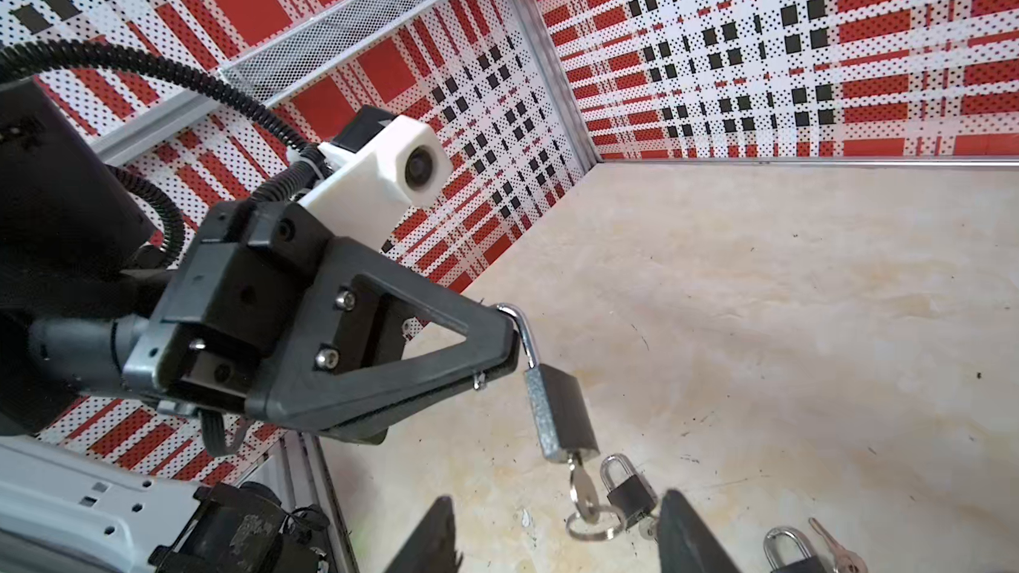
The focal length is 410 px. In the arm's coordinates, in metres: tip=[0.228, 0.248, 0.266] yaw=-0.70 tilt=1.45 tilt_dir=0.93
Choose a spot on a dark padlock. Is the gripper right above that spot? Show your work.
Dark padlock: pixel (563, 412)
Spot straight below the gripper: below the picture
Error right in the picture ~ 0.000 m
Error up in the picture ~ 0.038 m
Picture right, in the arm's axes = (cos(yaw), sin(yaw)) = (cos(-0.70), sin(-0.70)) = (0.765, -0.644)
Picture up, in the arm's axes = (-sin(yaw), cos(yaw)) = (0.644, 0.765)
Move = error right * picture right + error up * picture up = 0.000 * (0.765, -0.644) + 0.038 * (0.644, 0.765) = (0.024, 0.029) m
Goal = tip + move = (0.228, 0.248) + (0.024, 0.029) = (0.252, 0.277) m
Distance to move = sqrt(0.024**2 + 0.029**2) = 0.038 m
Lined up (within 0.02 m)? 0.038 >= 0.02, so no
